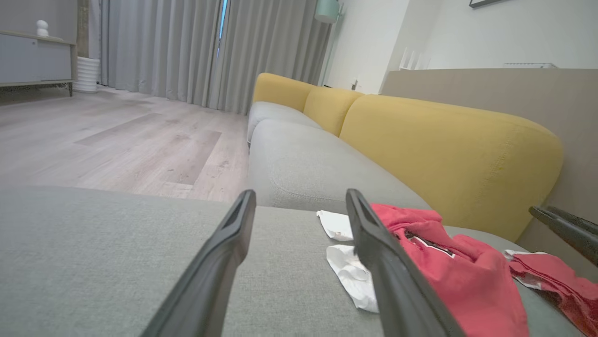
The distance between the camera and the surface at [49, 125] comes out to 1.38 metres.
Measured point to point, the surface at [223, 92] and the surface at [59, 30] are 1.81 metres apart.
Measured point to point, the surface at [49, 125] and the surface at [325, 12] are 2.90 metres apart.
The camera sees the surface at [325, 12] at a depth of 2.75 metres.
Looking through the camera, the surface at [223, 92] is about 3.37 metres away.
